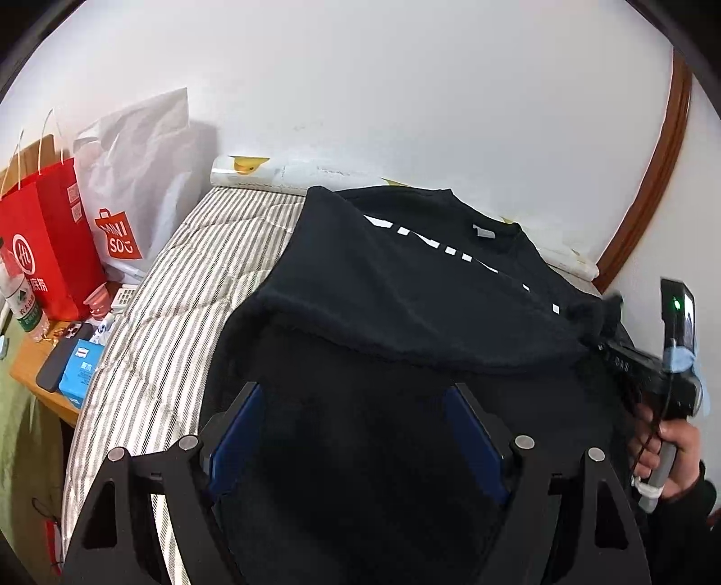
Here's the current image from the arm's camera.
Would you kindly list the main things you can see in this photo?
I can see a black long-sleeved top on a striped bed, some shopping bags, a bottle, a blue box and other small items on a side table, a hand holding a dark device, and gripper fingers at the bottom edge.
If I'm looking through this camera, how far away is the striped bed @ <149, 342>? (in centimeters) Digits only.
18.0
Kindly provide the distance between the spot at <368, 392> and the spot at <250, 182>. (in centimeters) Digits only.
35.6
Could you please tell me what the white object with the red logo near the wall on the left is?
It is a white plastic shopping bag.
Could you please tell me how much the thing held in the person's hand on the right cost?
I'm sorry, but I can't tell what it cost from this photo.
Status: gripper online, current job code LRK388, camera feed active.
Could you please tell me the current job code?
The current job code is LRK388.
